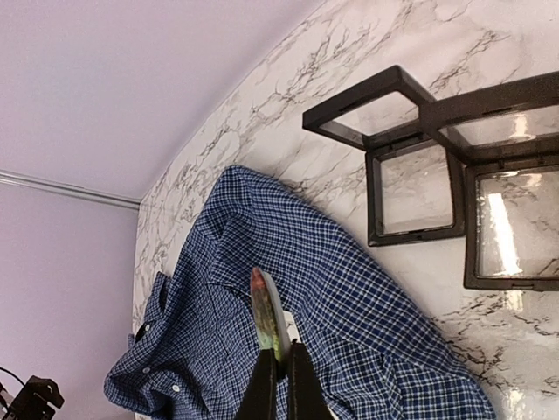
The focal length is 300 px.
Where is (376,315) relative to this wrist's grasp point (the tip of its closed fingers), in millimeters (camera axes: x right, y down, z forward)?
(62, 12, 73)

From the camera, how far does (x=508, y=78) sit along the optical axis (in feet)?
0.441

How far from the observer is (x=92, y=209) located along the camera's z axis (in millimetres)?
866

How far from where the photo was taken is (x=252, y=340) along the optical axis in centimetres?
28.4

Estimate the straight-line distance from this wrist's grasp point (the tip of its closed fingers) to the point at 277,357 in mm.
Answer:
10

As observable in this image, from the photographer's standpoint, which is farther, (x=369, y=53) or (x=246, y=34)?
(x=246, y=34)

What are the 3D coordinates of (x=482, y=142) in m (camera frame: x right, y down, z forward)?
(0.122, -0.038, 0.143)

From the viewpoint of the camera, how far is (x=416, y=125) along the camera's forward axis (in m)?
0.175

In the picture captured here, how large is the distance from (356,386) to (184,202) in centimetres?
44.4

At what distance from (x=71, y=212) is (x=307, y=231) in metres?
0.884

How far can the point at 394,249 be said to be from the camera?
19.0cm

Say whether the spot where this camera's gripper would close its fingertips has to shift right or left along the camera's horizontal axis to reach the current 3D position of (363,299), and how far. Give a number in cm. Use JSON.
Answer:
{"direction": "right", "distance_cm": 5.6}

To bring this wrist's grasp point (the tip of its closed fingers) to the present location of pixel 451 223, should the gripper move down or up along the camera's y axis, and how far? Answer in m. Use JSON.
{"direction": "up", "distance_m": 0.043}

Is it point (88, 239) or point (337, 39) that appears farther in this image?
point (88, 239)

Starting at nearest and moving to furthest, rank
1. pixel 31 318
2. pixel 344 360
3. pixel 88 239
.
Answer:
1. pixel 344 360
2. pixel 31 318
3. pixel 88 239

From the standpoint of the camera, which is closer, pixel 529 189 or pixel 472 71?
pixel 529 189

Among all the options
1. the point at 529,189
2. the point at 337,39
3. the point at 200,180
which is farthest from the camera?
the point at 200,180

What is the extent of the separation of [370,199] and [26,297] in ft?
3.086

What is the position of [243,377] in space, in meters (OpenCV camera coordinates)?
(-0.032, 0.183, 0.292)

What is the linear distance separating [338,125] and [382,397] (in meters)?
0.179

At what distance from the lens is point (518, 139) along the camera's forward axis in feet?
0.396

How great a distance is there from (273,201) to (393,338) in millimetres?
164

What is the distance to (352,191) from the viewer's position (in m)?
0.229

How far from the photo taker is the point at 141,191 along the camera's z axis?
2.881ft

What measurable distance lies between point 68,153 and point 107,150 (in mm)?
126

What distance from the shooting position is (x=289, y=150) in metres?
0.305

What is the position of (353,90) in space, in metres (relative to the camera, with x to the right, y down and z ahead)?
(0.041, -0.060, 0.142)
